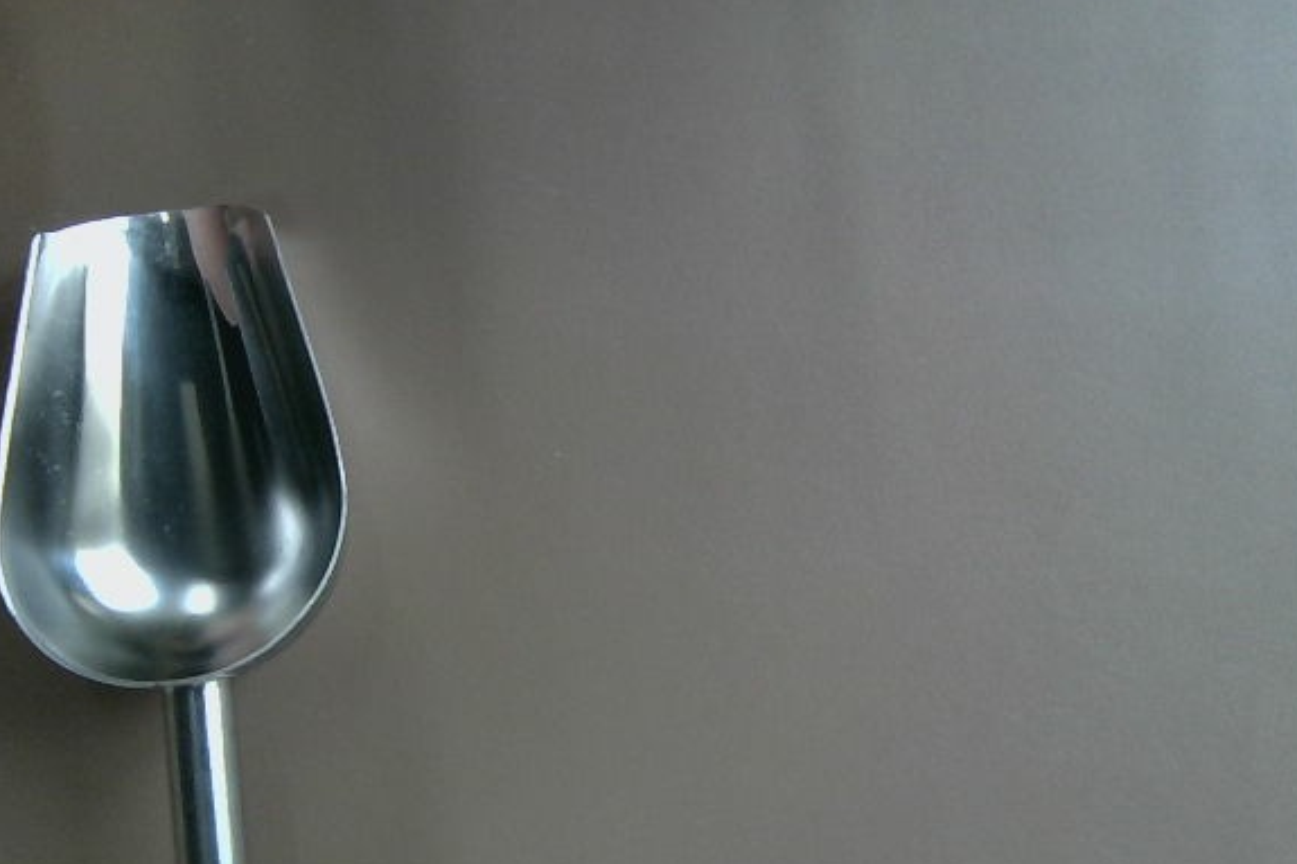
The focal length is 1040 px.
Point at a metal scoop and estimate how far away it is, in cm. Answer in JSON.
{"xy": [165, 468], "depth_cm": 30.9}
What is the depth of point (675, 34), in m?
0.33
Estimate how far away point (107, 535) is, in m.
0.30
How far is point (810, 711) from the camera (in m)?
0.34
